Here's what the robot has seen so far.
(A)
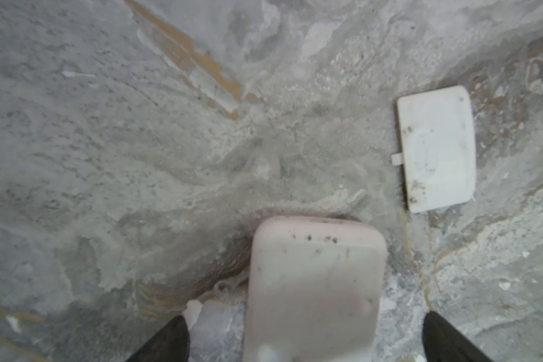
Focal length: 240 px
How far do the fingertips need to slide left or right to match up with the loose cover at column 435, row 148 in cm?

5.9 cm to the right, approximately.

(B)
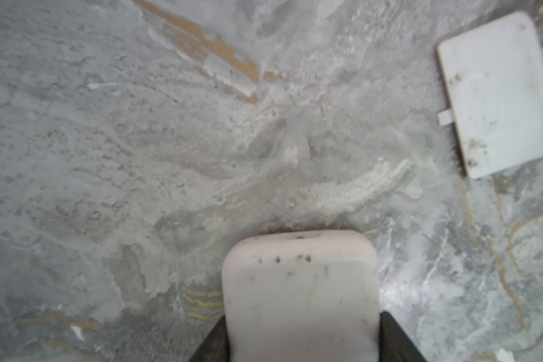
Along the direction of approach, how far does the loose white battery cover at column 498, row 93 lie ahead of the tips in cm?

3.0 cm forward.

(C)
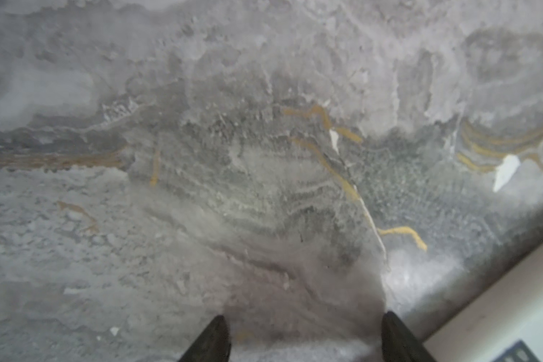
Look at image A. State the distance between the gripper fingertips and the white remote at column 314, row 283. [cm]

Around 1.9 cm, I'd say.

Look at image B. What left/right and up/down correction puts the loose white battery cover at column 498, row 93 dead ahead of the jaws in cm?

About 7.1 cm to the right and 7.8 cm up.

